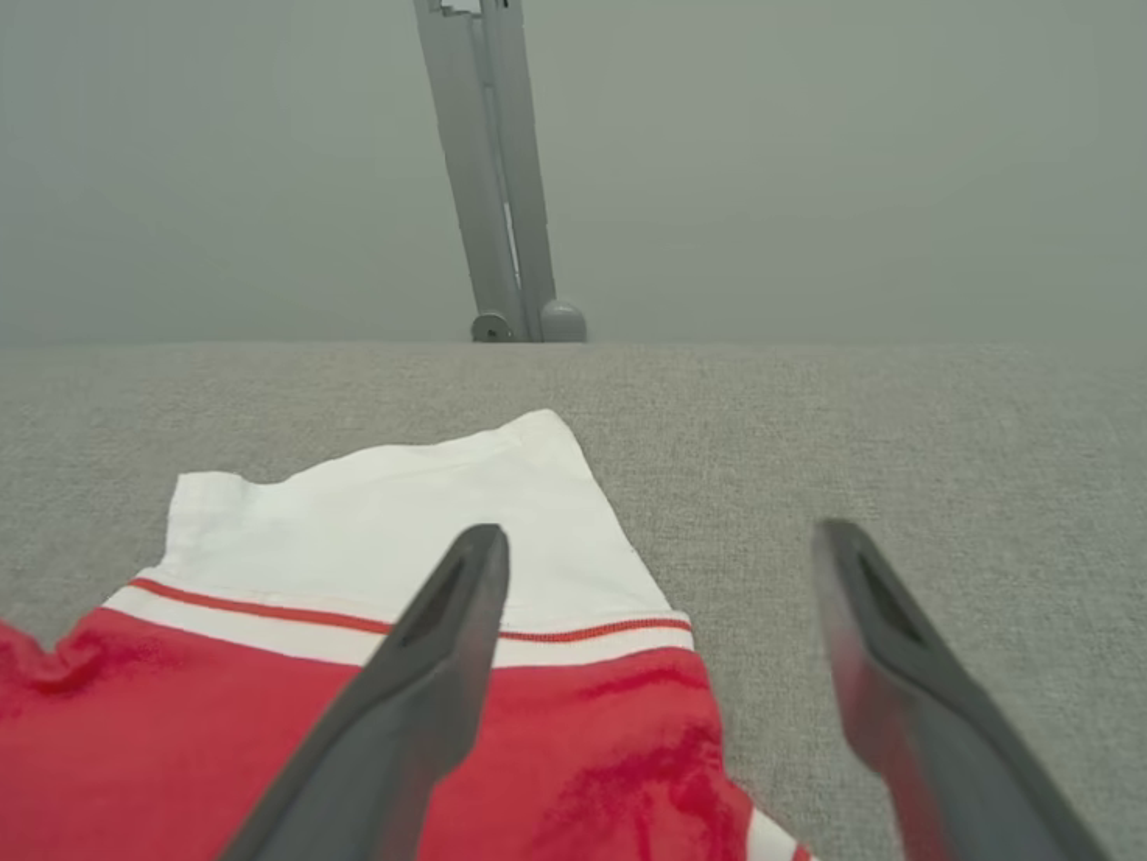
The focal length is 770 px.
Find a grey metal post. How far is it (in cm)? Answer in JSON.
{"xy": [484, 130], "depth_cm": 56.1}
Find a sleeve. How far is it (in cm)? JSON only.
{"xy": [383, 533], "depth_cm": 24.7}
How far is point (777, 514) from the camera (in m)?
0.250
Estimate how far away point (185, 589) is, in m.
0.228
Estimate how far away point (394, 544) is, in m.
0.241
